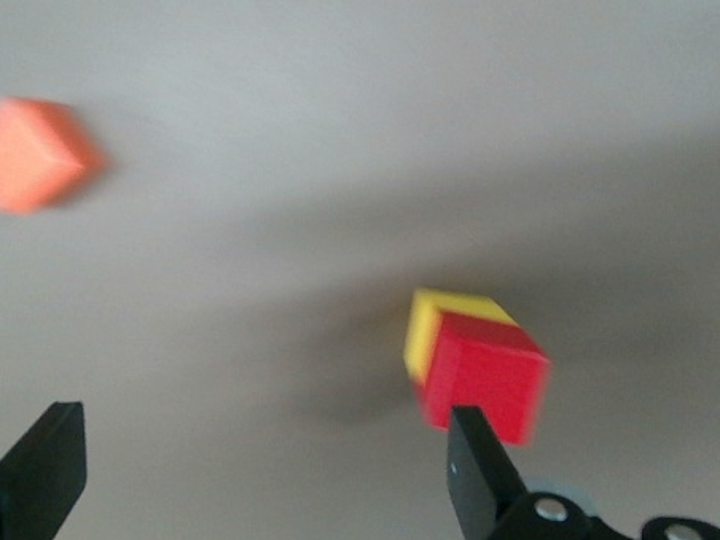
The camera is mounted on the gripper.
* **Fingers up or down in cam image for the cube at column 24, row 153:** up
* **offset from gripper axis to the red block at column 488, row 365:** right 9.7 cm / down 3.6 cm
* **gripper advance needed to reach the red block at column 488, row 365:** 13.0 cm
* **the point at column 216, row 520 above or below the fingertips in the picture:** below
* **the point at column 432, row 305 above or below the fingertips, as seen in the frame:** above
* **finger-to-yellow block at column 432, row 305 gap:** 21.5 cm
